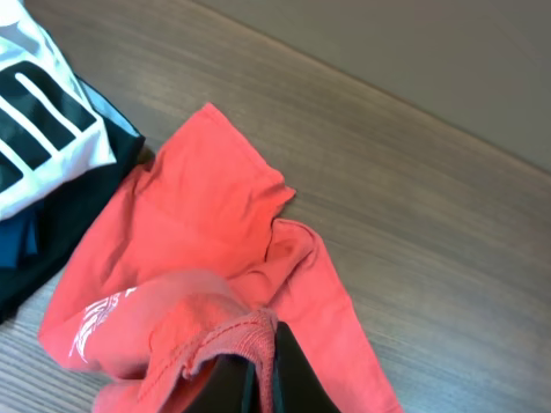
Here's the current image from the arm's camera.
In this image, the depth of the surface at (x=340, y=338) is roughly 48 cm.
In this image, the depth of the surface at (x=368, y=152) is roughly 58 cm.
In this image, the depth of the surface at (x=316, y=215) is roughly 52 cm.
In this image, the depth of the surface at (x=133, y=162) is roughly 44 cm.
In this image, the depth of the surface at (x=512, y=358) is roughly 54 cm.
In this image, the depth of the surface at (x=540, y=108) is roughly 55 cm.
